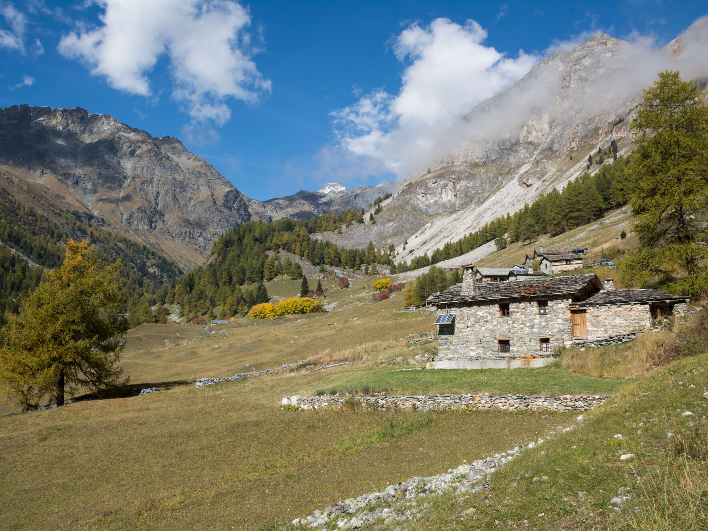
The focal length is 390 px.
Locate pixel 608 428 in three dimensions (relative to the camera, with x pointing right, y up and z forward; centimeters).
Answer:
(626, -402, 950)

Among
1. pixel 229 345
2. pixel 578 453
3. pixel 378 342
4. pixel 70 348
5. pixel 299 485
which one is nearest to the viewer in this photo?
pixel 578 453

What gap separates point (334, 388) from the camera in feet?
82.1

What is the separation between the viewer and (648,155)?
88.4ft

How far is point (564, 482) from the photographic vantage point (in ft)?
23.2

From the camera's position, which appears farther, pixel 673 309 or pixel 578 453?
pixel 673 309

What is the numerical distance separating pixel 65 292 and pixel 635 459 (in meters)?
37.6

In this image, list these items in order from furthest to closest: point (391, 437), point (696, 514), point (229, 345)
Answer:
point (229, 345) → point (391, 437) → point (696, 514)

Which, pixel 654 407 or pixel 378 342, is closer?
pixel 654 407

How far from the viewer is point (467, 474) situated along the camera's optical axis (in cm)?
1004

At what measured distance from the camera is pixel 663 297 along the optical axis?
24.3 m

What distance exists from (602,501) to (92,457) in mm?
20398

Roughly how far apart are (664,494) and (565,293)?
2310 cm

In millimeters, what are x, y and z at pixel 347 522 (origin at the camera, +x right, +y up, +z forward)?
(-138, -5869, 8898)

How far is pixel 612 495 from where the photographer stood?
20.2 feet

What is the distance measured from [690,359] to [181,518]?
18.0 m

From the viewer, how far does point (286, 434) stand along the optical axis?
18865 mm

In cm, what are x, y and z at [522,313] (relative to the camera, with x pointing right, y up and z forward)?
(1203, -343, 2765)

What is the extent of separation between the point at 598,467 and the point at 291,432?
583 inches

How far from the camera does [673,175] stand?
25020 millimetres

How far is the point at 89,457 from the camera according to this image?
17.9 m

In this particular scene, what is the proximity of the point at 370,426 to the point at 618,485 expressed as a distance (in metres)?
13.2

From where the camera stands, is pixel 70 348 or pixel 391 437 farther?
pixel 70 348
